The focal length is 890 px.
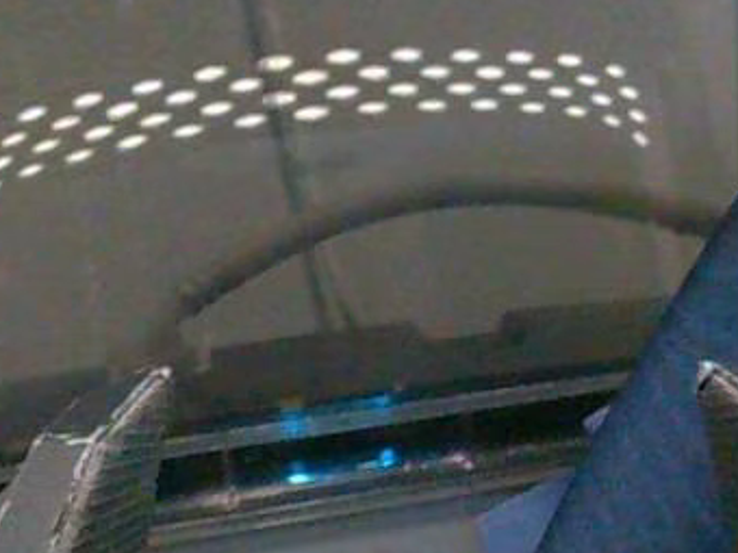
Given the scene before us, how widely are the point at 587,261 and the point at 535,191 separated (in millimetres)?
40

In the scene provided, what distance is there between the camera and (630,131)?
36.8 centimetres

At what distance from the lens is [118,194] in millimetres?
330

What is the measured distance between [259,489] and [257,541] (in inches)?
0.81

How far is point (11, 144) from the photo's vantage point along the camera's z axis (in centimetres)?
31.4

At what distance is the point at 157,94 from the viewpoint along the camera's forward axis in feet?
1.051

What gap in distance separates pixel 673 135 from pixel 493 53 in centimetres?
8.7

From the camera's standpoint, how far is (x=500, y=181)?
0.363 m

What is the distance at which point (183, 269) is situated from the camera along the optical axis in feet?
1.133

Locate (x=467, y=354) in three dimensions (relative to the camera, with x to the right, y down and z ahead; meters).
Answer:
(0.042, 0.034, 0.381)

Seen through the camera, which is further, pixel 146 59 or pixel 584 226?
pixel 584 226

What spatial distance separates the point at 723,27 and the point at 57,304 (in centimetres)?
28.7

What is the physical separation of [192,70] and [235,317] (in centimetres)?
10.0

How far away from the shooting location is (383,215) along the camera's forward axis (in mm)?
357

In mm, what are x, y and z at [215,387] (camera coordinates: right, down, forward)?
(-64, 46, 364)

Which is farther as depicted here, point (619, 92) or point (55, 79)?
point (619, 92)

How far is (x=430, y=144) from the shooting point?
35.1 centimetres

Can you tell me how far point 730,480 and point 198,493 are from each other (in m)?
0.279

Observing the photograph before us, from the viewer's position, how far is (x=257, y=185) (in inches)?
13.42

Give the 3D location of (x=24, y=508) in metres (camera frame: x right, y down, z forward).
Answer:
(-0.031, 0.021, 0.077)
